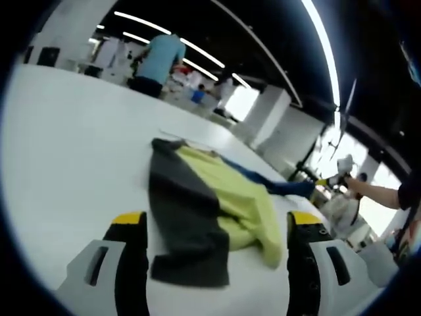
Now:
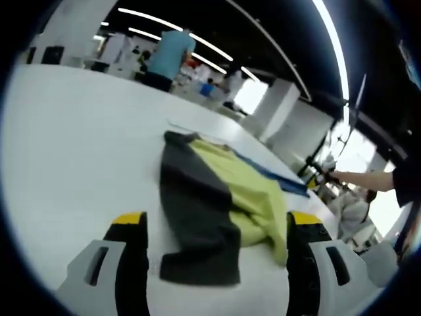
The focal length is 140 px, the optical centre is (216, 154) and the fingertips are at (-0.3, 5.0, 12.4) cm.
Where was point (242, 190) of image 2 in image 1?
[229, 196]
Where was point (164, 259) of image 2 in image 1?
[155, 261]
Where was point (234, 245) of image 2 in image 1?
[223, 249]
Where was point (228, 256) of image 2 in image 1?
[217, 259]
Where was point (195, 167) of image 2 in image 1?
[182, 174]
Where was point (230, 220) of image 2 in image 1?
[218, 225]
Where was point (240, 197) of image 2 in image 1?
[227, 202]
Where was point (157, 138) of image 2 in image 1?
[145, 145]
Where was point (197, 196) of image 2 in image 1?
[184, 203]
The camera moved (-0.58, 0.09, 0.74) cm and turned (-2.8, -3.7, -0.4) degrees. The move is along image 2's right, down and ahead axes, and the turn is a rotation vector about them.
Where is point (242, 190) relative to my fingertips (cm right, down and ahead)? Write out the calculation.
In image 1: (229, 196)
Lens distortion: small
With the camera's turn undone = (229, 196) rotated by (2.8, 3.7, 0.4) degrees = (238, 189)
Disparity in x = 238 − 242 = -4 px, too small to triangulate
Depth ≈ 25.5 cm
Right of the camera ≈ 5.0 cm
Down from the camera ≈ 6.8 cm
From the fingertips = (right, down, depth) − fingertips = (5.0, 6.8, 25.5) − (-0.3, 5.0, 12.4) = (5.3, 1.8, 13.1) cm
Between the fingers? no
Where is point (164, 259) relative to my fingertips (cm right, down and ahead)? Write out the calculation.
In image 1: (155, 261)
Lens distortion: too large to triangulate
Depth ≈ 10.0 cm
Right of the camera ≈ -5.0 cm
Down from the camera ≈ 10.1 cm
From the fingertips = (right, down, depth) − fingertips = (-5.0, 10.1, 10.0) − (-0.3, 5.0, 12.4) = (-4.7, 5.1, -2.4) cm
Between the fingers? no
